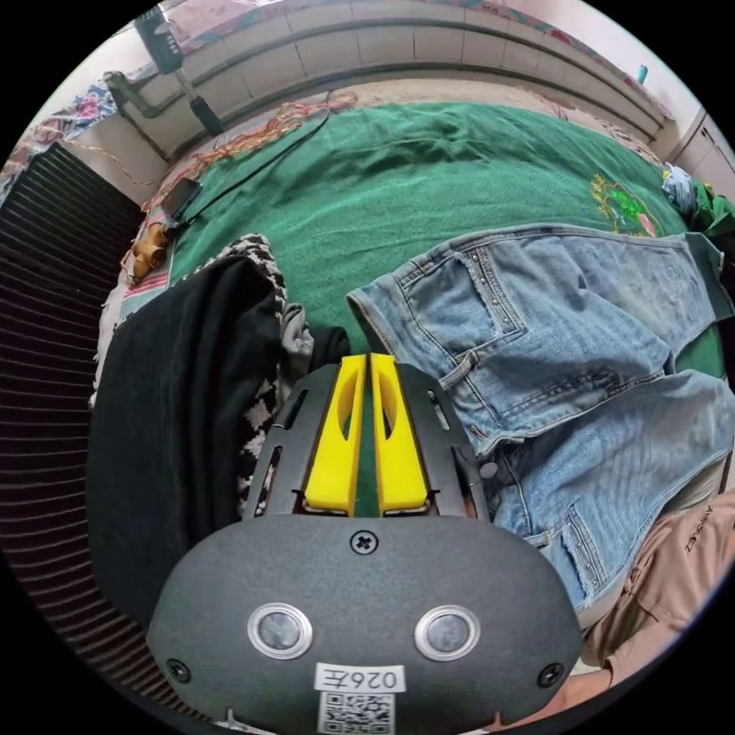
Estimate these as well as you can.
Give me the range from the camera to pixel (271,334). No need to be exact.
8 inches

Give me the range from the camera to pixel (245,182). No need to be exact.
15 inches

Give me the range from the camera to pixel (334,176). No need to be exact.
15 inches

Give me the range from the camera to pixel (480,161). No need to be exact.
14 inches

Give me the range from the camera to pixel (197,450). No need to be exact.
7 inches

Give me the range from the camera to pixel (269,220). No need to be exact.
16 inches

